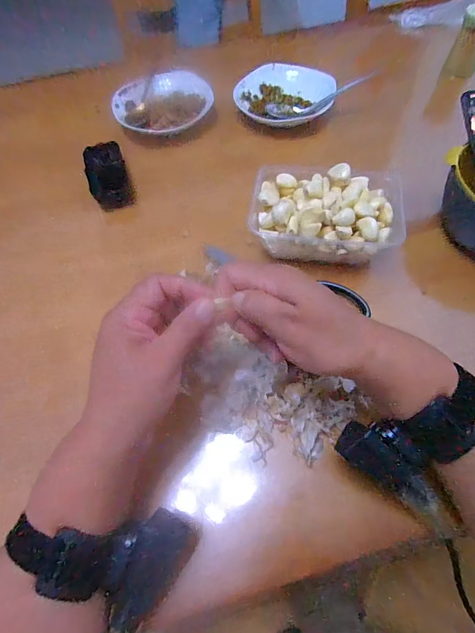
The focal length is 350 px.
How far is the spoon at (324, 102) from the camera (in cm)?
53.1
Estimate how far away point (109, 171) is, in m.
0.47
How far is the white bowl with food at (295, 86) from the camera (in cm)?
56.2
